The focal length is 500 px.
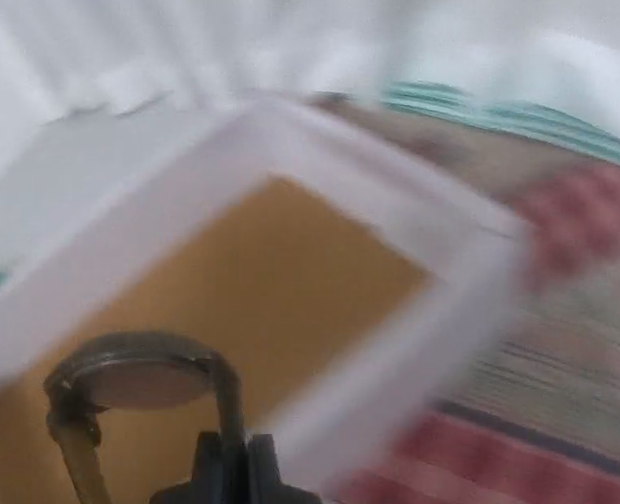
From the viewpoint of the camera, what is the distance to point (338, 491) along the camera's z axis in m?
0.311

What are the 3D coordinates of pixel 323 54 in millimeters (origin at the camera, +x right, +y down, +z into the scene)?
(22, -236, 566)

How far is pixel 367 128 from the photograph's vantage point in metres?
0.560

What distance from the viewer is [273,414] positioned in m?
0.361

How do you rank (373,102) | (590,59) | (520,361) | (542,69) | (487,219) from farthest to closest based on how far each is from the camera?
(373,102), (542,69), (590,59), (520,361), (487,219)

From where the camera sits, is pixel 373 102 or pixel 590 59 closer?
pixel 590 59

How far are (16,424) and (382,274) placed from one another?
384 millimetres

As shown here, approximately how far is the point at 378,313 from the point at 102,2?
24.67 inches

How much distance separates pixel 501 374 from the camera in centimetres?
33.5

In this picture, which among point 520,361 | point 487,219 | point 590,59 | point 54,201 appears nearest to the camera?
point 487,219

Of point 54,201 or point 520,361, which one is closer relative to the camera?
point 520,361

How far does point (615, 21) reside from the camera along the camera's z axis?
1.217 feet

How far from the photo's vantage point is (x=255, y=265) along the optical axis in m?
0.467

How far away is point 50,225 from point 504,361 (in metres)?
0.628

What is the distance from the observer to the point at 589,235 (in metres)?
0.387

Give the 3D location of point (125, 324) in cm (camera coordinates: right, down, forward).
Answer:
(-18.0, 7.0, 46.3)

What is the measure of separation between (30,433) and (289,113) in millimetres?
392

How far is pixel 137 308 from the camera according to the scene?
0.473 metres

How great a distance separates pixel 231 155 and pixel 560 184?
1.069 feet

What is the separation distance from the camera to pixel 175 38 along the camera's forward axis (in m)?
0.656

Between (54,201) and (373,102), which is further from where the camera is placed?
(54,201)

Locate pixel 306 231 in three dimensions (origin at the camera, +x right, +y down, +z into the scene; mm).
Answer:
(-3, -19, 477)

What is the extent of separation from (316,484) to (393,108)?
16.82 inches
